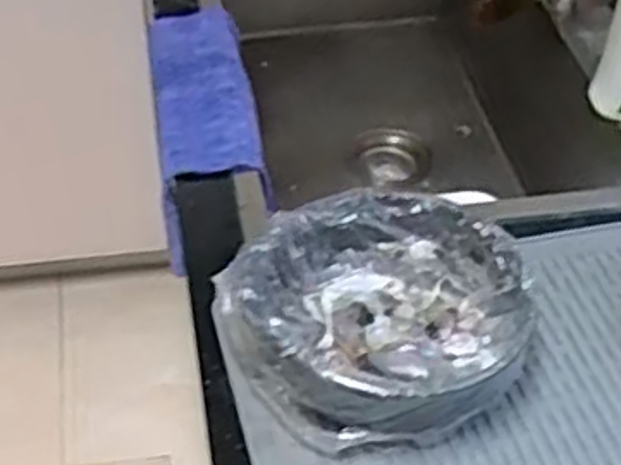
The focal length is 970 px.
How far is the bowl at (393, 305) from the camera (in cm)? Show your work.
Endpoints: (212, 315), (536, 315)
Physical size ≈ 25.1 cm
Apparent size = 536 − 212 = 324 px
Distance = focal length × physical size ÷ apparent size = 970 × 25.1 ÷ 324 = 75.1 cm
